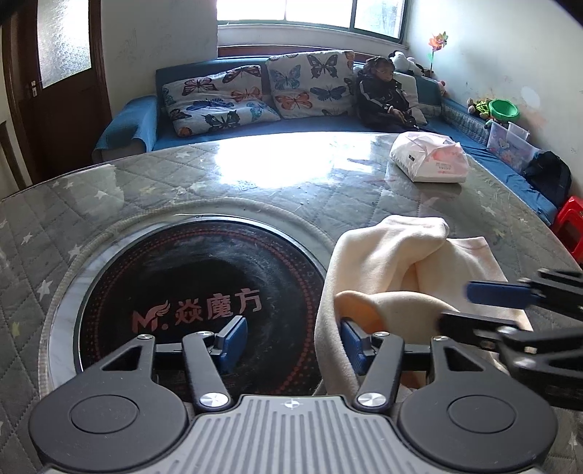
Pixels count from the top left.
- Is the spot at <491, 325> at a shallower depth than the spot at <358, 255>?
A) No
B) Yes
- B)
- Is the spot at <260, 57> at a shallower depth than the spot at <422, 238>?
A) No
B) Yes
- A)
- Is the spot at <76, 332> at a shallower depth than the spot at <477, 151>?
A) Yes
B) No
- A)
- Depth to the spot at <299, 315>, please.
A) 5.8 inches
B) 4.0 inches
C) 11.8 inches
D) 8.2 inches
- D)
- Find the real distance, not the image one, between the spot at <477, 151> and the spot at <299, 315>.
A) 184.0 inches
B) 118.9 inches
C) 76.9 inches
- C)
